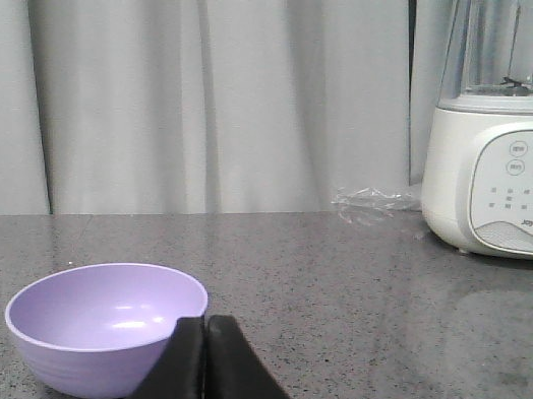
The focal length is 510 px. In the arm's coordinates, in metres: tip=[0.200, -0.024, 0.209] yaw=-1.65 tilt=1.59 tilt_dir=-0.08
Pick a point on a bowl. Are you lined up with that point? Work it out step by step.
Bowl: at (91, 327)
Going straight down, the gripper lands: below the image
Gap right in the image ≈ -0.081 m
Gap up in the image ≈ 0.232 m
Image right, in the arm's axes = (cos(yaw), sin(yaw)) = (cos(-1.65), sin(-1.65)) = (-0.079, -0.997)
Image up, in the arm's axes = (-sin(yaw), cos(yaw)) = (0.997, -0.079)
Move = gap right · image right + gap up · image up = -0.081 · (-0.079, -0.997) + 0.232 · (0.997, -0.079) = (0.238, 0.062) m
Goal = tip + move = (0.200, -0.024) + (0.238, 0.062) = (0.438, 0.038) m
Length of the move = √(0.238² + 0.062²) = 0.246 m
Lined up (within 0.02 m)? 0.246 ≥ 0.02, so no
